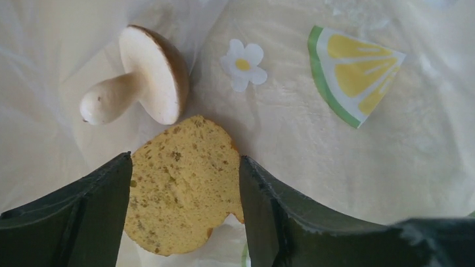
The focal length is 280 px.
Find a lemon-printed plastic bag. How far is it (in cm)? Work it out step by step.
Position in the image: (355, 66)
Endpoints: (335, 111), (359, 39)
Size in pixels = √((359 − 335)² + (111 − 39)²) = 76 px
Real size ≈ 4.9 cm
Distance from the camera = focal length × real size ÷ size in pixels = 280 × 4.9 ÷ 76 = 18.1 cm
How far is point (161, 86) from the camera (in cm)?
20.6
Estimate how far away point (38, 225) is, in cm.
6.2
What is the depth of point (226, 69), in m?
0.23
